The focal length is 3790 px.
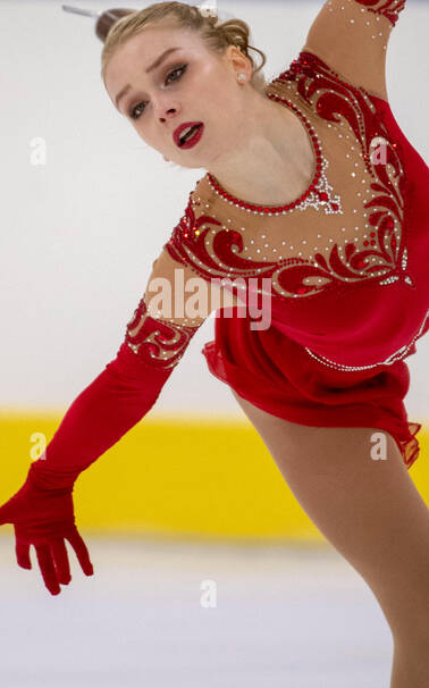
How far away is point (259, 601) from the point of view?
9.89 meters

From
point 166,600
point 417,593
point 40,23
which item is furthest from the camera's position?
point 40,23

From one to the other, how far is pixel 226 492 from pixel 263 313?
647 cm

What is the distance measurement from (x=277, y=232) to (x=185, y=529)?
6793mm

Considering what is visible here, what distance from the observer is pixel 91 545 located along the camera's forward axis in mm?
11475

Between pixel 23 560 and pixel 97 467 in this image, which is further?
pixel 97 467

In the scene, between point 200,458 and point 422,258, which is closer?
point 422,258

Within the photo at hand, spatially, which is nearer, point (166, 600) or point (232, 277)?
point (232, 277)

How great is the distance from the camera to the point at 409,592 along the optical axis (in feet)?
15.0

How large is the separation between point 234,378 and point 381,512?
409 mm

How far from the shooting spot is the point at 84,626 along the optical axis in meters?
9.51

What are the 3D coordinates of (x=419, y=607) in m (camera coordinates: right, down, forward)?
(0.25, 0.32, 4.55)

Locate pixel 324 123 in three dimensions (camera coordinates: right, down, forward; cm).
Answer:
(14, -27, 468)

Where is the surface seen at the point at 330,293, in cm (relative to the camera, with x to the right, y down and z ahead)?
(14, -6, 464)

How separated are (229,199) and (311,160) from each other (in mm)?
112

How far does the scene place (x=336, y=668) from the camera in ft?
28.0

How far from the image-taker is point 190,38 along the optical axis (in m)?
4.55

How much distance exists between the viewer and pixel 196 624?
30.5 feet

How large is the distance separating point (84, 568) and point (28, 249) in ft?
21.5

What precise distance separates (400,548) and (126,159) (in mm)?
6859

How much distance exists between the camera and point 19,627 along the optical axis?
31.0 feet

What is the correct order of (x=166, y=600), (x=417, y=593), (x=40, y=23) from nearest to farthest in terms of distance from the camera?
(x=417, y=593), (x=166, y=600), (x=40, y=23)

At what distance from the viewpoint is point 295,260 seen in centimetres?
462
